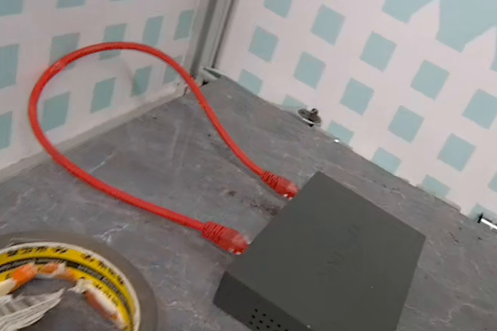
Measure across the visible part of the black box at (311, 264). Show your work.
Real size ~ 9.9 cm
Endpoints: (262, 231), (397, 323)
Size in the image = sqrt((397 - 262)**2 + (323 - 231)**2) = 163 px
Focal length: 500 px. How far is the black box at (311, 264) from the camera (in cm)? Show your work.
Depth = focal length * real size / size in the image = 500 * 9.9 / 163 = 30.4 cm
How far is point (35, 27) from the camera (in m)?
0.349
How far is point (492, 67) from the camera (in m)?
0.491
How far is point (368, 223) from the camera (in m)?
0.381
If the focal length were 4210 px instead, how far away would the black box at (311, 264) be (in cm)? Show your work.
Depth = focal length * real size / size in the image = 4210 * 9.9 / 163 = 255.7 cm
